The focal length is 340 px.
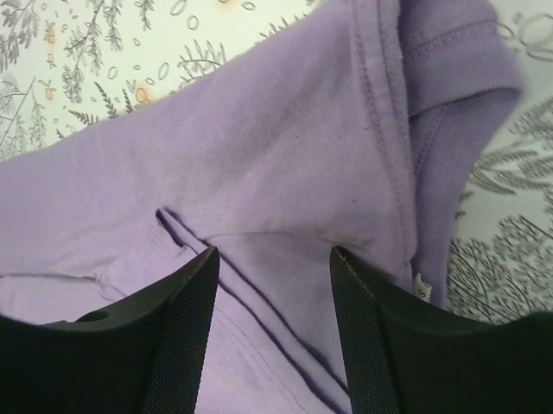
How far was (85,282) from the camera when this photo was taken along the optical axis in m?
0.30

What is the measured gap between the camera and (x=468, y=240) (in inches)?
4.78

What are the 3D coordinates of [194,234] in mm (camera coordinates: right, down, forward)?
(-50, 14, 205)

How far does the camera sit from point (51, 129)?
0.851 ft

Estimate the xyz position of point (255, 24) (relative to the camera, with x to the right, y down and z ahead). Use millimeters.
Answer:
(-9, -78, 141)

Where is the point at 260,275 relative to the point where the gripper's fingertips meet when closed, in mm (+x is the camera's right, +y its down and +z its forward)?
(-8, 17, 38)

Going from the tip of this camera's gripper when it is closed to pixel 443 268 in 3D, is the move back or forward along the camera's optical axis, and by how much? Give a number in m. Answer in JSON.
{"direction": "back", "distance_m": 0.022}

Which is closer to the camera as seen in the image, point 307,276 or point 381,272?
point 381,272

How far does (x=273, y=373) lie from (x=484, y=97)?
17.9 centimetres

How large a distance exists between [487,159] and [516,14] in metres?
0.04

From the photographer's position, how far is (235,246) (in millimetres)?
189

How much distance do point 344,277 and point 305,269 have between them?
54mm

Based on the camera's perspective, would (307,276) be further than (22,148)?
No

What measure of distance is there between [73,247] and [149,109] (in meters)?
0.18

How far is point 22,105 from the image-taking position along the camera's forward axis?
0.27m

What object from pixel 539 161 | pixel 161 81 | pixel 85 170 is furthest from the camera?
pixel 85 170

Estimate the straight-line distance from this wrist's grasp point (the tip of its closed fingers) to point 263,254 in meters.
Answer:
0.03

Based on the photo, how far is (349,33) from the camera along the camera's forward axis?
121 millimetres

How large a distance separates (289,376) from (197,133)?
14.7 centimetres

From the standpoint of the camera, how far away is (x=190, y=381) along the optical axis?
0.10 metres

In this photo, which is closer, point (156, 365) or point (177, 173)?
point (156, 365)

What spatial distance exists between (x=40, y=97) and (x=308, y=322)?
0.26 meters

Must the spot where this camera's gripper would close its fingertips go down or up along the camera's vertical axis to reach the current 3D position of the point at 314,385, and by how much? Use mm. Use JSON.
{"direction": "down", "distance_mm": 79}

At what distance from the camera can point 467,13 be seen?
10.1cm

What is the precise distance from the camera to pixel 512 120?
104 millimetres

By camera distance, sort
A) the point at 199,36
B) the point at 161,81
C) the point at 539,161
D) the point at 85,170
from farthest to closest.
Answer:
the point at 85,170 → the point at 161,81 → the point at 199,36 → the point at 539,161

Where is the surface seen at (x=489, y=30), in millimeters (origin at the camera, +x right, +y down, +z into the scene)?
(63, -53, 99)
